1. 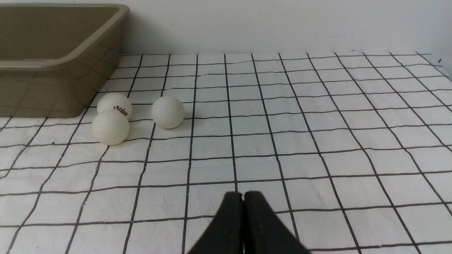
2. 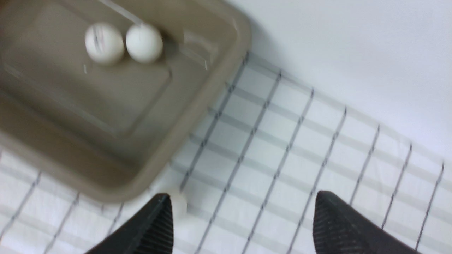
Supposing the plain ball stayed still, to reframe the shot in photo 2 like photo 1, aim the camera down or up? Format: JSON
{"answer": "up"}
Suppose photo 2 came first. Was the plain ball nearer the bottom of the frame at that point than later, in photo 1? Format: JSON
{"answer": "no"}
